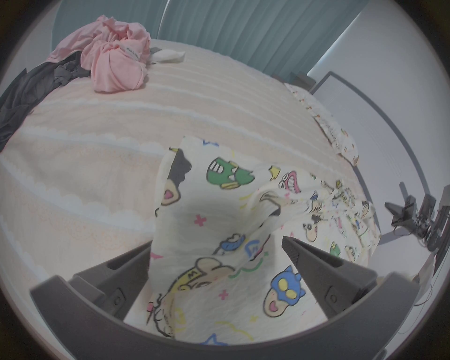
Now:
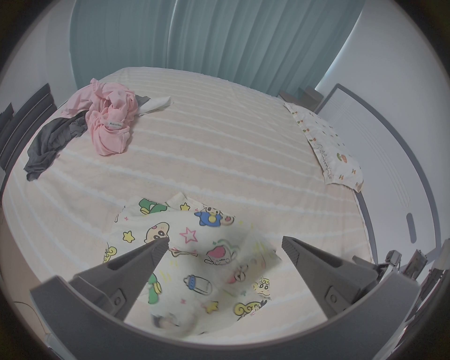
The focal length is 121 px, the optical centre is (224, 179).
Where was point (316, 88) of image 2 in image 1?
[308, 74]
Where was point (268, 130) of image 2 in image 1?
[283, 101]
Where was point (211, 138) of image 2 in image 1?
[244, 94]
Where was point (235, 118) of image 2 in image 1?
[254, 84]
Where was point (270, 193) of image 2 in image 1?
[311, 152]
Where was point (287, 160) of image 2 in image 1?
[307, 128]
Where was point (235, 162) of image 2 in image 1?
[276, 119]
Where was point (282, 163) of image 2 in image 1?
[305, 130]
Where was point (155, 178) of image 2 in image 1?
[202, 117]
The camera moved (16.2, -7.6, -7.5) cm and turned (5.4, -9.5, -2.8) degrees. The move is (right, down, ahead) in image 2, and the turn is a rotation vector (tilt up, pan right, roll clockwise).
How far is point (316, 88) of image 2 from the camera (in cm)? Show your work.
Match in image 1: (308, 74)
Lens distortion: too large to triangulate
Depth by eye ≈ 95.8 cm
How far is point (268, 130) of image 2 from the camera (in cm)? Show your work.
Match in image 1: (283, 101)
Lens distortion: too large to triangulate
Depth by eye ≈ 51.8 cm
